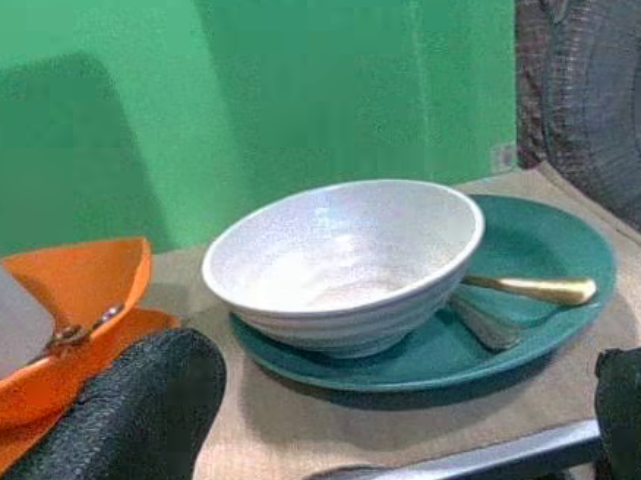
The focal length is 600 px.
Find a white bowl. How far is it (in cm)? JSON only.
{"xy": [335, 268], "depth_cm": 37.5}
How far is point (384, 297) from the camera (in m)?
0.26
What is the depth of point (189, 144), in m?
0.48
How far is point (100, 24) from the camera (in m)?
0.43
